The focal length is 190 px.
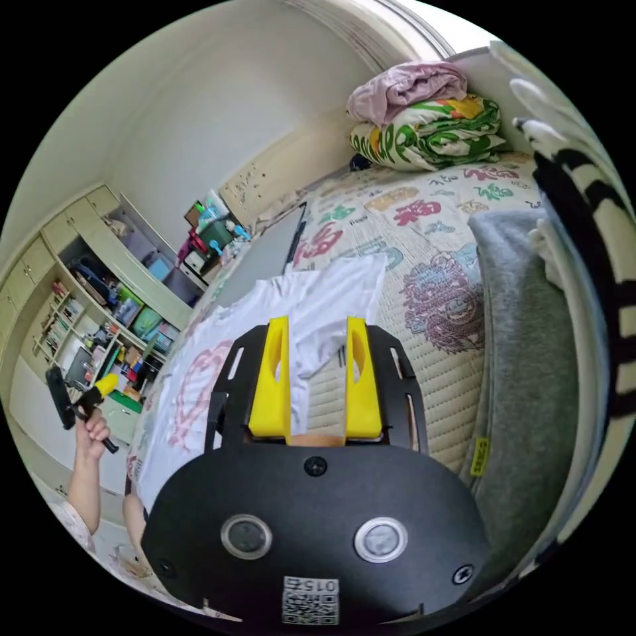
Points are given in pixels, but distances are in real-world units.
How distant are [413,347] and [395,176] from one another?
1133 millimetres

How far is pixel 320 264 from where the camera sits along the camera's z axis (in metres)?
0.564

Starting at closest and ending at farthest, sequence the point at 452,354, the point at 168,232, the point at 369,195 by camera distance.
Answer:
the point at 452,354, the point at 369,195, the point at 168,232

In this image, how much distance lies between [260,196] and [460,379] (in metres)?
2.748

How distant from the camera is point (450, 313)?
25.3 cm

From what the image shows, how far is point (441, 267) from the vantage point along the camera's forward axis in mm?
313

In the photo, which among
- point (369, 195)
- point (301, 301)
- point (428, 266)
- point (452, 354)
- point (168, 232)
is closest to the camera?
point (452, 354)

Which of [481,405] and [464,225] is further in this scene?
[464,225]

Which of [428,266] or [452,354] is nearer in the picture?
[452,354]

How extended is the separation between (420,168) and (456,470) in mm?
1239

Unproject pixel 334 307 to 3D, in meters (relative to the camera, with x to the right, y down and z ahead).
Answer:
(0.032, -0.035, 0.405)

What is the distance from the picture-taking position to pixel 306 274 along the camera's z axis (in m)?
0.565

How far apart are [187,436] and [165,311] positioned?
3290 millimetres

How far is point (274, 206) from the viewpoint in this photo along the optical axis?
6.412 feet

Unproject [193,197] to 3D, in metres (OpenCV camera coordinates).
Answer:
(-1.901, -1.905, 2.061)

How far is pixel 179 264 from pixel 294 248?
2.639 metres

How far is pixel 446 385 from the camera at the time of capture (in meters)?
0.200

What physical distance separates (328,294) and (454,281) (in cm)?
27.4

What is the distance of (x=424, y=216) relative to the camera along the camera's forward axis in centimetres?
45.0

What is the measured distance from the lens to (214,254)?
7.599ft

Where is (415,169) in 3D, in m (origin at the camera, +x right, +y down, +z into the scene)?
(0.540, -0.875, 0.773)

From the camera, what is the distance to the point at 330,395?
0.283m

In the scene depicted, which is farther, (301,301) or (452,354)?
(301,301)
